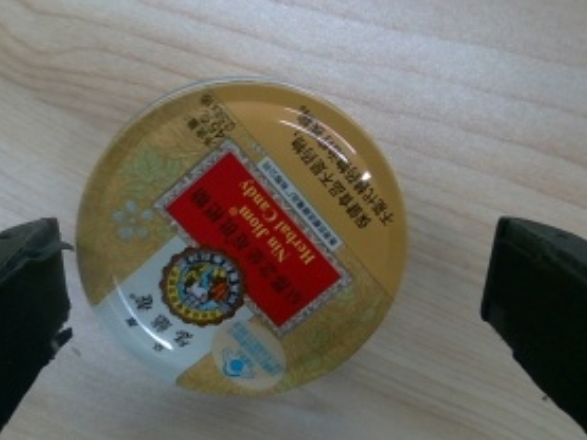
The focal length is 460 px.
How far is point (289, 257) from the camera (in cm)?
9.7
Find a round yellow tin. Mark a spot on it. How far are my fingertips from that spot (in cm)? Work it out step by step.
Where the fingertips would meet: at (272, 238), depth ~ 11.2 cm
Round yellow tin: at (242, 237), depth ~ 9.6 cm
Ahead = object depth - fingertip depth = 9.6 - 11.2 = -1.6 cm
Right of the fingertips ~ -0.8 cm
Down from the fingertips ~ -0.1 cm
Total distance = sqrt(ahead**2 + right**2 + down**2) = sqrt((-1.6)**2 + (-0.8)**2 + (-0.1)**2) = 1.8 cm
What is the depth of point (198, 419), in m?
0.132
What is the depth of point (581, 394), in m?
0.070
